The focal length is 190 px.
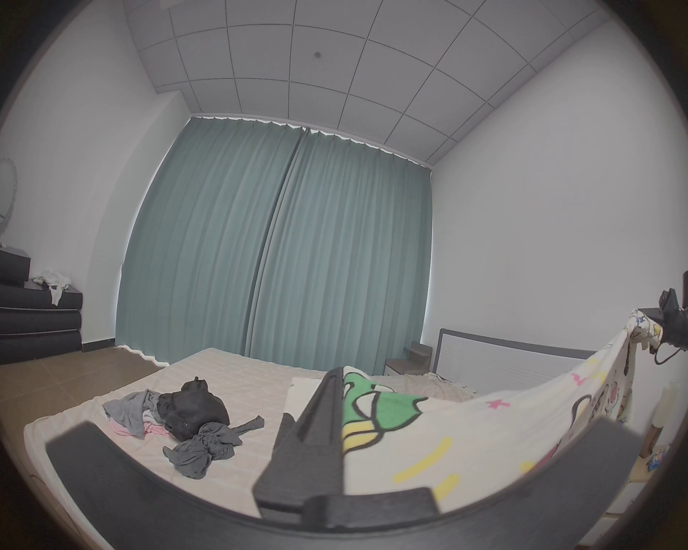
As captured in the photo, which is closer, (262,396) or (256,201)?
(262,396)

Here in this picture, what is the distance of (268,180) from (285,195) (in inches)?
10.45

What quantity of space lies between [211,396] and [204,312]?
1242 millimetres

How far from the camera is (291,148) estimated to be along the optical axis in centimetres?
179.6

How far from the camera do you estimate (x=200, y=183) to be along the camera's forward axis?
1528 millimetres

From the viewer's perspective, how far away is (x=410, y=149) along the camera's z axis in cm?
198.3

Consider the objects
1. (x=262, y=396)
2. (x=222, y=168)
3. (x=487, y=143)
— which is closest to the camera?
(x=262, y=396)

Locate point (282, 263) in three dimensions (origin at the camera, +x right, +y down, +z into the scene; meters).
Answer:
(-0.561, -0.109, 1.647)

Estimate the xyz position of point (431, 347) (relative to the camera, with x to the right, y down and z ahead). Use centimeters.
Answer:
(86.1, 70.9, 164.7)

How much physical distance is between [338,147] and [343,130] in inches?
9.55

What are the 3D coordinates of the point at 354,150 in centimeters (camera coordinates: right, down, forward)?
(12.9, -149.4, 197.7)

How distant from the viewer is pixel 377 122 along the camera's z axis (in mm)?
1690

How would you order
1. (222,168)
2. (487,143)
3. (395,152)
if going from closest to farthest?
(487,143), (222,168), (395,152)

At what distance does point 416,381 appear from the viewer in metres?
1.22

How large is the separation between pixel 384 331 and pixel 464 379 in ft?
2.88

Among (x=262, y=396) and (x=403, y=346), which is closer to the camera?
(x=262, y=396)

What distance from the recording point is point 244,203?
1619 millimetres

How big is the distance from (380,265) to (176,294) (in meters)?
2.06

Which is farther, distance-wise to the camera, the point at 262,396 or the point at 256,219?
the point at 256,219

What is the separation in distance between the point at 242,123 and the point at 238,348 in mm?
2545

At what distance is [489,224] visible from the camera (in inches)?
48.69

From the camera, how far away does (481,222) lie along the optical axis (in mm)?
1331

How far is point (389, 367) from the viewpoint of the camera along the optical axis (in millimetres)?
1747
